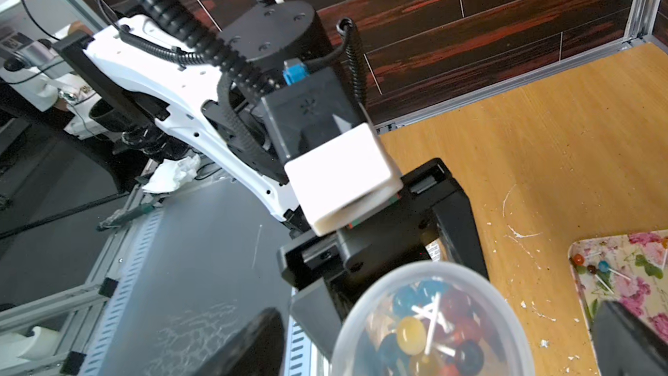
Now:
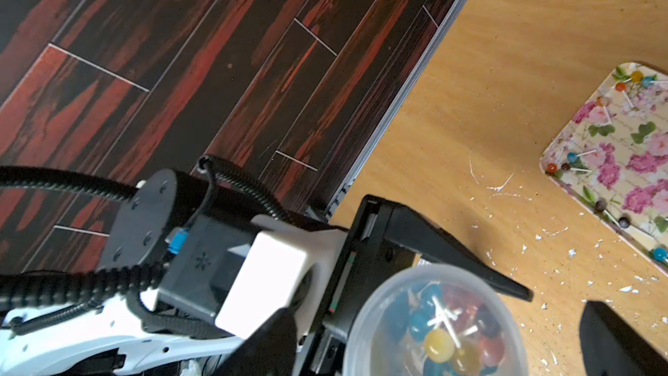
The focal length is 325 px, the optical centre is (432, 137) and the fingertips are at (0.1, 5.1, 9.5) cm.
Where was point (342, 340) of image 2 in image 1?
[341, 255]
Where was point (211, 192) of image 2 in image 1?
[336, 53]
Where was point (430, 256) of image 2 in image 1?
[456, 253]
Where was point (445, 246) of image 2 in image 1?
[476, 255]
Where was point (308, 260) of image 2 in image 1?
[386, 181]
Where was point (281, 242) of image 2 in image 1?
[377, 148]
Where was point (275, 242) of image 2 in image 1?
[373, 144]
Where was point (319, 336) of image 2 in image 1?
[325, 235]
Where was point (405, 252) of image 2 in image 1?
[435, 231]
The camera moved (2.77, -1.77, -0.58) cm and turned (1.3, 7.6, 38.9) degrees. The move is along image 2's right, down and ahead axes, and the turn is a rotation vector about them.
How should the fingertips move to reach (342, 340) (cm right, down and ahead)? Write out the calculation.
Same point in image 1: (341, 255)
Lens distortion: small
With the camera's turn undone = (341, 255) rotated by (-1.3, -7.6, -38.9) degrees = (397, 313)
Parallax in x = 397 - 342 = 55 px
Pixels from centre = 397 - 432 = -35 px
Depth = (focal length * move right - pixels from centre * move ahead) / parallax = (325 * 2.77 - (-35) * (-0.58)) / 55 = (900.25 - 20.3) / 55 = 879.95 / 55 = 16.0 cm
Right of the camera: about -4.5 cm
Down from the camera: about 9.3 cm
From the fingertips = (right, down, depth) - fingertips = (-4.5, 9.3, 16.0) - (0.1, 5.1, 9.5) = (-4.6, 4.2, 6.5) cm
Between the fingers? no
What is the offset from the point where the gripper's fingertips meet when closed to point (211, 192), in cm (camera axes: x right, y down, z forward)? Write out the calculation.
Same point in image 1: (336, 53)
Lens distortion: small, but non-square pixels can throw off triangulation
Depth: about 16.0 cm
Right of the camera: about -10.9 cm
Down from the camera: about 2.5 cm
From the fingertips = (right, down, depth) - fingertips = (-10.9, 2.5, 16.0) - (0.1, 5.1, 9.5) = (-11.0, -2.6, 6.5) cm
Between the fingers? no
